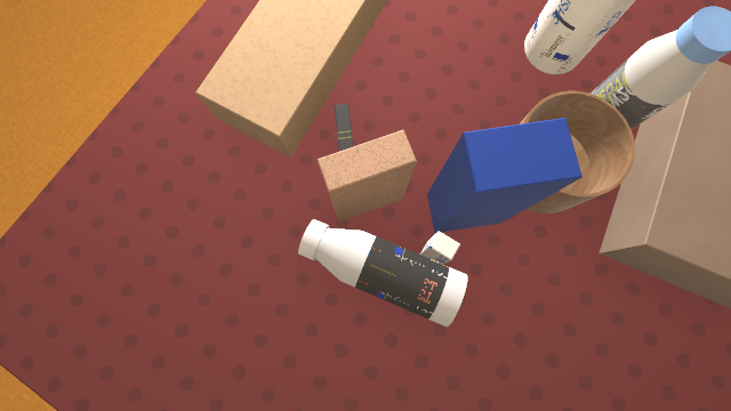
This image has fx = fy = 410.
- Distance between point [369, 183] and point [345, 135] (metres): 0.093
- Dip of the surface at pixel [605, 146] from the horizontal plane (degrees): 89
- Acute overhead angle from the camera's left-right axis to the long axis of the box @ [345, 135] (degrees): 83
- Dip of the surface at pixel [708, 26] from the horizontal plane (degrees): 0
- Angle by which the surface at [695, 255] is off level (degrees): 0
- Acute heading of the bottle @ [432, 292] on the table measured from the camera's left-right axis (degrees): 23
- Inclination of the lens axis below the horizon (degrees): 77
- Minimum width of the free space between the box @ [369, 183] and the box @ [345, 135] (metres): 0.019
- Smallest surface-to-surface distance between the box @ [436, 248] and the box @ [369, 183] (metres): 0.041
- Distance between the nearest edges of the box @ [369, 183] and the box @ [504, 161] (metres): 0.022
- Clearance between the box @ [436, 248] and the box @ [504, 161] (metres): 0.008
